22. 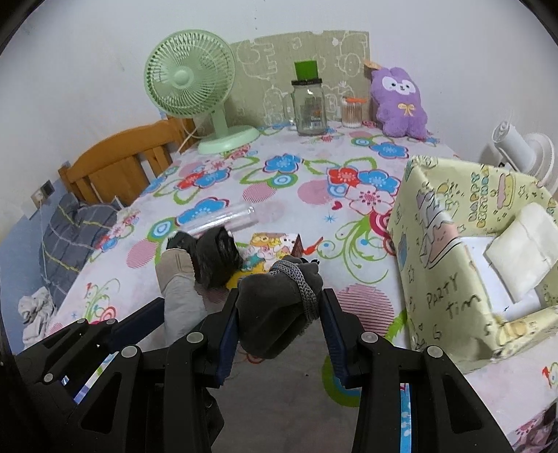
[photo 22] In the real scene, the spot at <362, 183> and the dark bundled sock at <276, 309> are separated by 27 centimetres, point to point.
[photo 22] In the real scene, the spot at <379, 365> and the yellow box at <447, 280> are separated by 6 centimetres, point to point.
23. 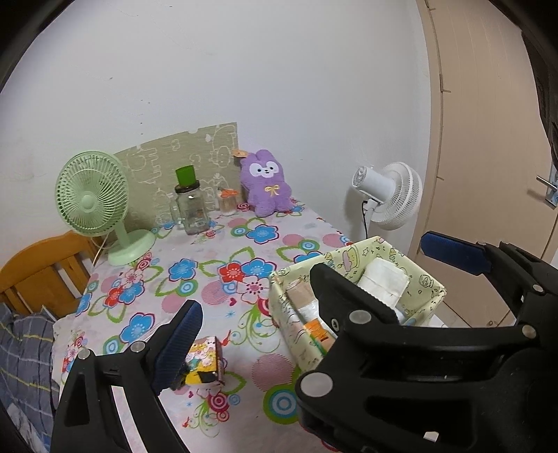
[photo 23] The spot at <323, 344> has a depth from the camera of 22 centimetres.
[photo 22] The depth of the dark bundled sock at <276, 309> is 10 centimetres.
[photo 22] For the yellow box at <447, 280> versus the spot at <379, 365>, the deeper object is the yellow box at <447, 280>.
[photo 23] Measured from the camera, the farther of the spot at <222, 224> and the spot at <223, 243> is the spot at <222, 224>.
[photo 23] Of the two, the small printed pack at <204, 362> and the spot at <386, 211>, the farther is the spot at <386, 211>.
